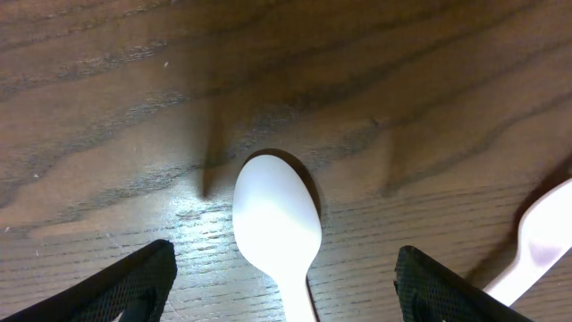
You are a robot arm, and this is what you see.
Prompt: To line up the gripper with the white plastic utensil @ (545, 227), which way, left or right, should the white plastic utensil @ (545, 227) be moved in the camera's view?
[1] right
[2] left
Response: 2

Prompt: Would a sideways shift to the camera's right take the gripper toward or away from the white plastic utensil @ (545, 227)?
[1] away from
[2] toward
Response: 2

